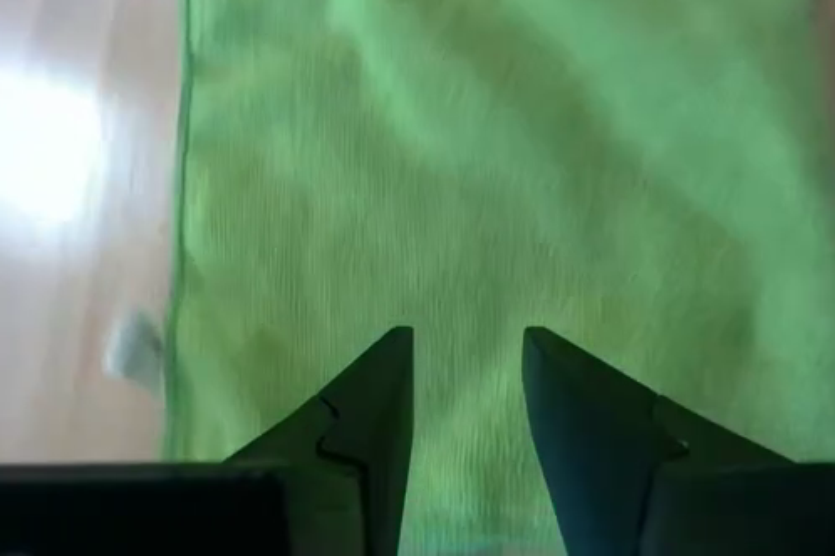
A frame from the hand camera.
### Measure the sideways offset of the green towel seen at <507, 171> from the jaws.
right 13 mm

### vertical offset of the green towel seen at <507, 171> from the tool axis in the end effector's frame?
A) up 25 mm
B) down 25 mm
A

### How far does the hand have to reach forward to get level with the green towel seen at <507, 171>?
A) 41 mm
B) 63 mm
B

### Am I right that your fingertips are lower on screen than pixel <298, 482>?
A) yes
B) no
B

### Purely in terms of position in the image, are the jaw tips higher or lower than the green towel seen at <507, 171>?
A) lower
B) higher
A

